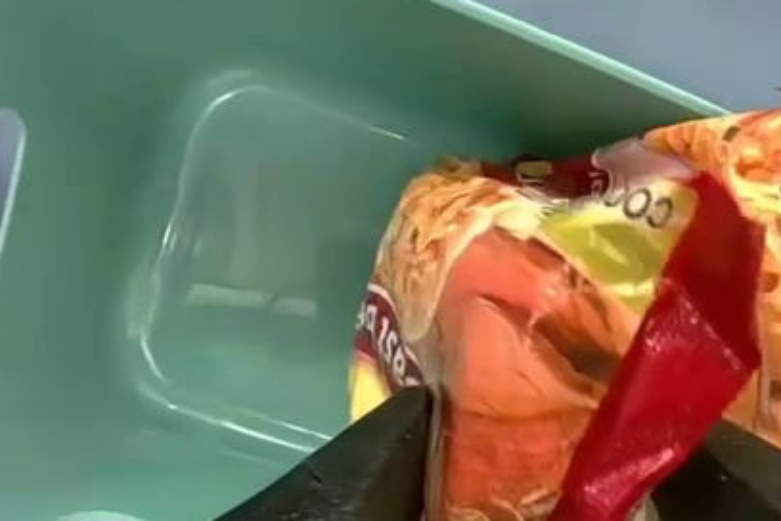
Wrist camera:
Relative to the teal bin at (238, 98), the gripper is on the right.
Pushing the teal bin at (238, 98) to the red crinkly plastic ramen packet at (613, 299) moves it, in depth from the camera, closer
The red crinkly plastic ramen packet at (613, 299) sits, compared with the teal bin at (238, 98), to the right in the photo.
